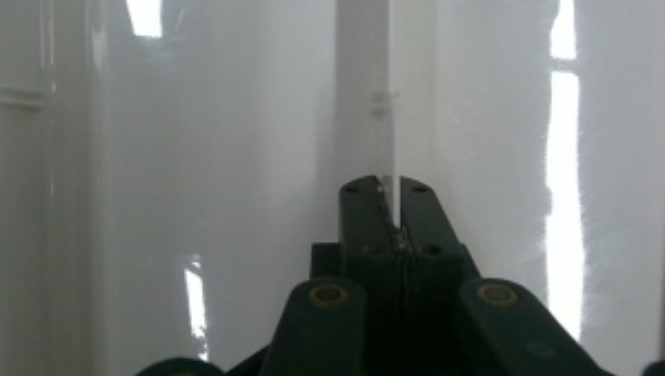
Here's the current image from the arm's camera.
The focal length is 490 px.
As the crow flies, the lid at pixel column 205, row 145 to the surface at column 341, row 339 is 122 millimetres.
The nearer to the camera, of the surface at column 341, row 339 and the surface at column 579, row 196, is the surface at column 341, row 339.
In camera coordinates, the surface at column 557, row 34 has a depth of 169 millimetres.
Measured from the camera, the surface at column 239, row 325 is 175 millimetres away.
The z-distance from the camera to the lid at pixel column 205, row 145 is 171 millimetres.
